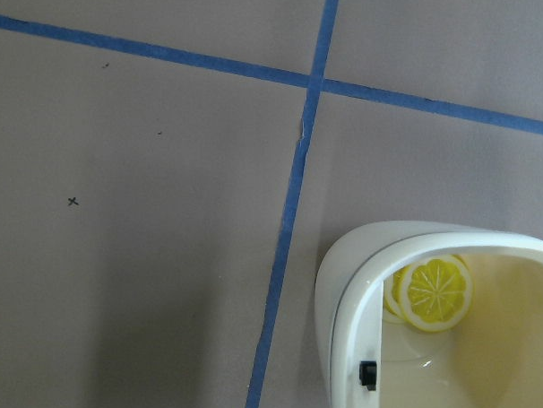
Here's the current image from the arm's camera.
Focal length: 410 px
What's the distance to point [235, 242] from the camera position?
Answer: 324 millimetres
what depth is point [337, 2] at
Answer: 316 millimetres
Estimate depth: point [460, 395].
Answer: 301 millimetres
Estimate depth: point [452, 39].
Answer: 318 millimetres
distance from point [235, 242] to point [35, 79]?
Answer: 197 millimetres
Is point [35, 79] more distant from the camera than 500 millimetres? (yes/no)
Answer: no
